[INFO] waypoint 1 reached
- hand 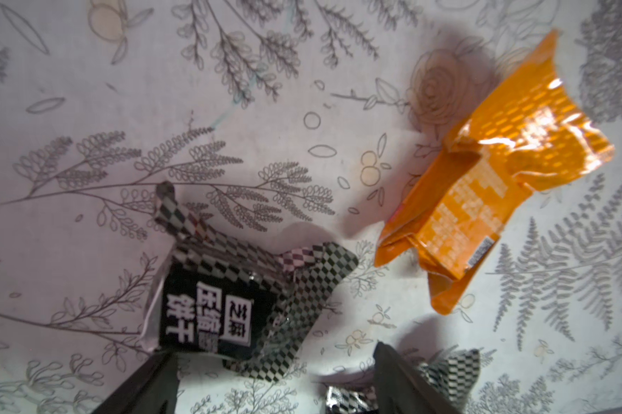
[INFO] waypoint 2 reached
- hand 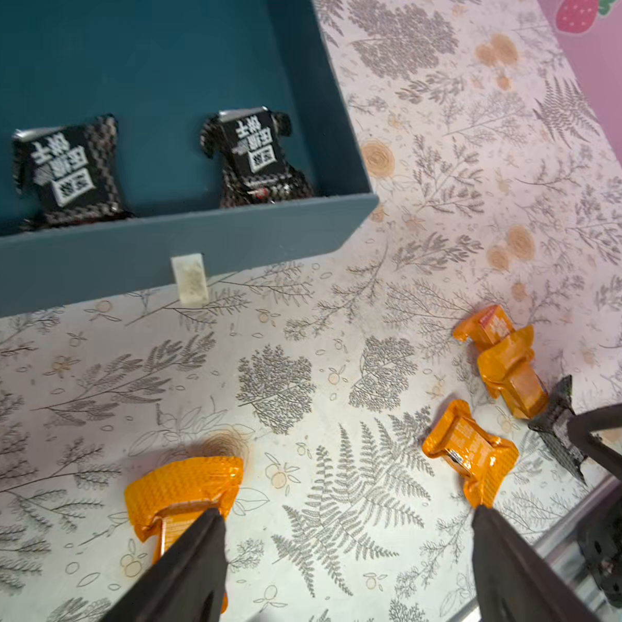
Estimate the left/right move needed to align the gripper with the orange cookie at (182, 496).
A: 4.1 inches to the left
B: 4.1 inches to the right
A
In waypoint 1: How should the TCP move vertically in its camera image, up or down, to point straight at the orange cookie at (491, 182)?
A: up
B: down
A
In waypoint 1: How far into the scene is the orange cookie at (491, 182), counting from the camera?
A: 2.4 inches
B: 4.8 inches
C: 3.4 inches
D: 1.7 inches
C
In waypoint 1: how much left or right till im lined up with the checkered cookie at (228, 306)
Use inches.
0.6 inches to the left
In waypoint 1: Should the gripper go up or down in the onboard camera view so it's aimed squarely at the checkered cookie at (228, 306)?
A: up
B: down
A
